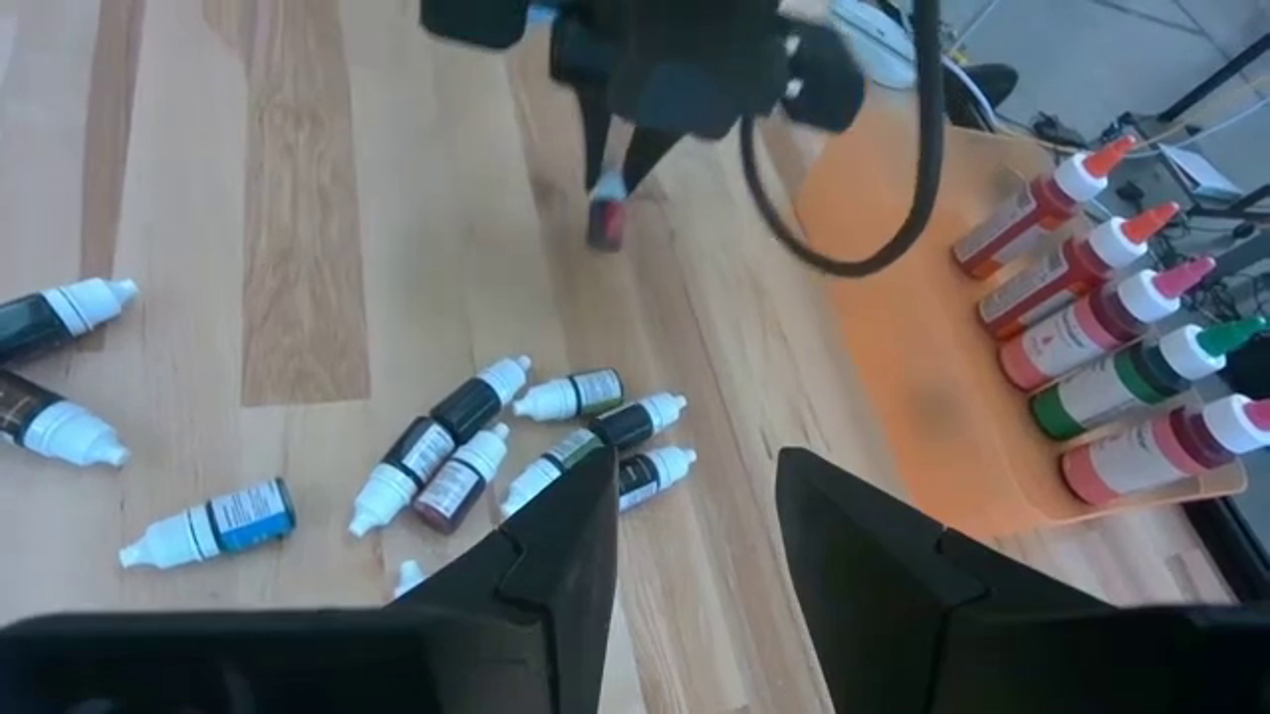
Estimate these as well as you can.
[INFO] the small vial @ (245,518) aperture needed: 1.7 centimetres.
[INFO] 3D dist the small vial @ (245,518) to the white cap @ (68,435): 6.0 centimetres.
